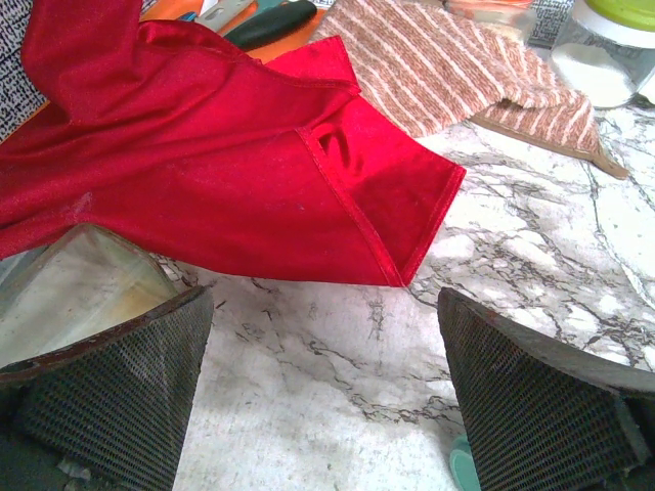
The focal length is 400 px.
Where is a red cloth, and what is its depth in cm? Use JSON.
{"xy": [230, 164], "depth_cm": 22.4}
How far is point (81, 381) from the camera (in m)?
0.073
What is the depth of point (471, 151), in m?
0.315
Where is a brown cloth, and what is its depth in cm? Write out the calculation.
Position in the image: (435, 71)
Endpoints: (321, 24), (602, 150)
Size in the image = sqrt((602 - 321)^2 + (150 - 24)^2) = 308 px
Actual size ≈ 25.3 cm
Depth = focal length * actual size / size in the image = 400 * 25.3 / 308 = 32.9 cm
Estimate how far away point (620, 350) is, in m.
0.228
